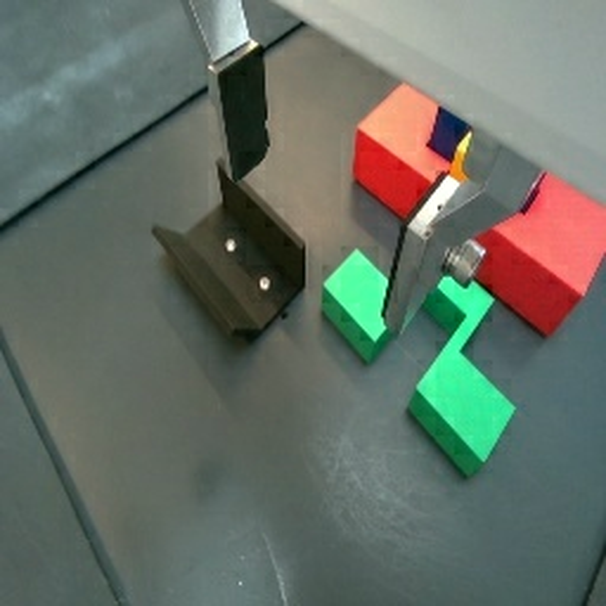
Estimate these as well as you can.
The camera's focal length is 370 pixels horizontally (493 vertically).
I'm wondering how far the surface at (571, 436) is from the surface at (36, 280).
About 499 mm.
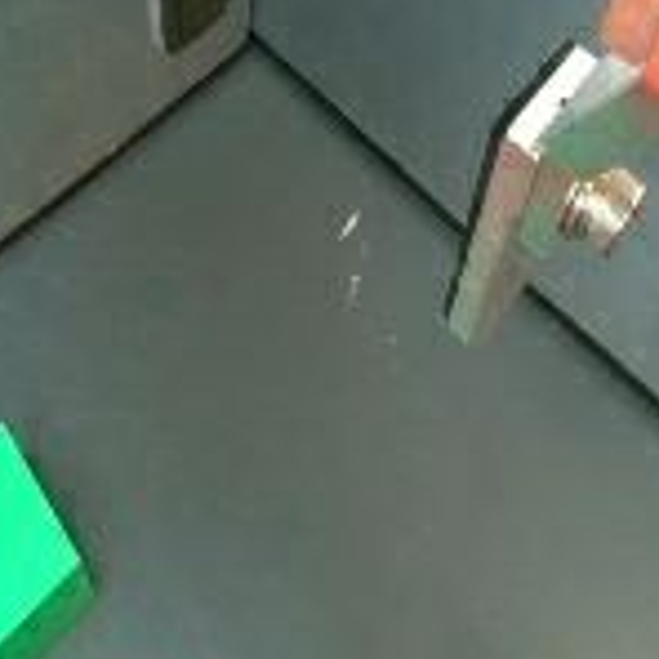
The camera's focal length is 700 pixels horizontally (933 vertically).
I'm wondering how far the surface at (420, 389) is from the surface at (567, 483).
About 72 mm.
